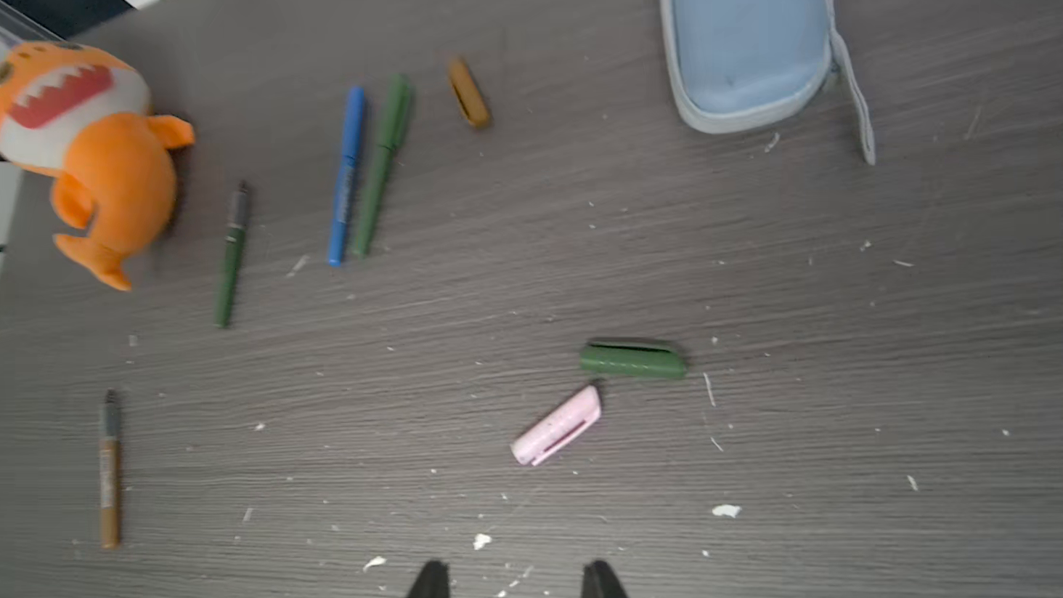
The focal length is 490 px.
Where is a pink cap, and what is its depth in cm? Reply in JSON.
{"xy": [566, 422], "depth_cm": 27.5}
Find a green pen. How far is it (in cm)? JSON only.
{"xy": [397, 98], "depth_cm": 37.8}
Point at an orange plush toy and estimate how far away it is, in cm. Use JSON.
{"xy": [67, 107], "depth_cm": 41.5}
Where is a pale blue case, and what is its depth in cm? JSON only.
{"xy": [755, 47], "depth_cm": 25.5}
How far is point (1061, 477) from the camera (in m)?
0.206
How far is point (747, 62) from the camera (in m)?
0.255
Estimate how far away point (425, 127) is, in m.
0.374
